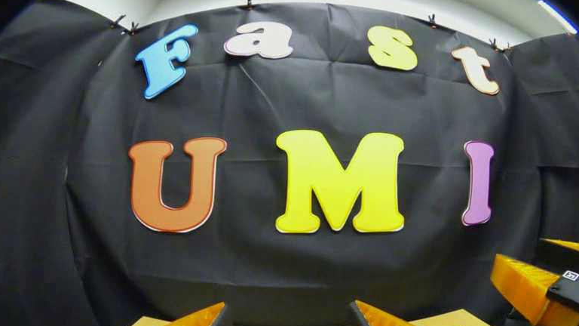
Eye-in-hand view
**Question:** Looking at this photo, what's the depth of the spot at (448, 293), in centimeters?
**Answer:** Roughly 54.9 cm

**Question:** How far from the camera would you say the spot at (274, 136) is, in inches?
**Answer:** Roughly 25.2 in

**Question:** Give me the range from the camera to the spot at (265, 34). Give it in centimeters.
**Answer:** Roughly 73.7 cm

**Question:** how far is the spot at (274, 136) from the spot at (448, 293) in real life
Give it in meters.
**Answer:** Roughly 0.778 m

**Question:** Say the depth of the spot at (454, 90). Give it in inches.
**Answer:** Roughly 28.1 in

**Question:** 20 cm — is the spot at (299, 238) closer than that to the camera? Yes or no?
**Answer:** No

